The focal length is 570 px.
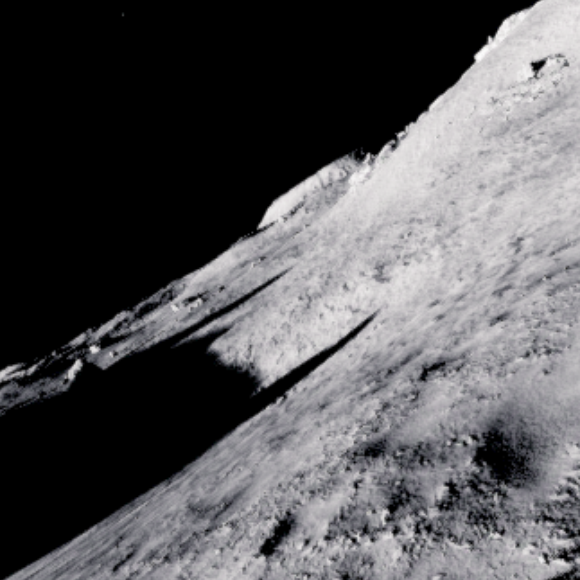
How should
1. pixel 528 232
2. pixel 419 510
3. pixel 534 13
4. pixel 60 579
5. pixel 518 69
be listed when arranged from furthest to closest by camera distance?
pixel 534 13 → pixel 518 69 → pixel 528 232 → pixel 60 579 → pixel 419 510

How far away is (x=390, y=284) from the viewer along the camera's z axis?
111ft

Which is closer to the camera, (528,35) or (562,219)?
(562,219)

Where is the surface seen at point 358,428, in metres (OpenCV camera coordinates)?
(0.75, 1.52, 6.51)

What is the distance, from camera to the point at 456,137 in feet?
199

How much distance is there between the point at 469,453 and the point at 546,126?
39.3 metres

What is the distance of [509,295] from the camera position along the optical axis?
870cm

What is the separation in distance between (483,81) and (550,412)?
68804mm

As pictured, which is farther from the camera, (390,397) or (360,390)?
(360,390)

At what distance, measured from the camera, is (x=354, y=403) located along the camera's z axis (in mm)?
8495

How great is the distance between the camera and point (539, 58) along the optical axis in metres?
56.5

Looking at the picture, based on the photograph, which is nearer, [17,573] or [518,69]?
[17,573]

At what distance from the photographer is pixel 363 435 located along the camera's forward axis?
19.7ft

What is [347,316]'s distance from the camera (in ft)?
115

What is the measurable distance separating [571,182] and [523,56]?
46926 millimetres

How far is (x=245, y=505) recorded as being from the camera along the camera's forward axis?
256 inches

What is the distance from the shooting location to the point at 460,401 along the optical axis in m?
5.04

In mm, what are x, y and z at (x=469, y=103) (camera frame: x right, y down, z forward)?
(20087, -21115, 63978)

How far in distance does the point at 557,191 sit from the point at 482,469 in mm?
20222

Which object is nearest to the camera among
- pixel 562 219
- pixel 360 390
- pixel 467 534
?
pixel 467 534

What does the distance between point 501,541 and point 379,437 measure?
2713 millimetres

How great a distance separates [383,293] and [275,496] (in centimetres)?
2806

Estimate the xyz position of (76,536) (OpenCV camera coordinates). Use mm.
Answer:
(-7962, 9066, 21670)
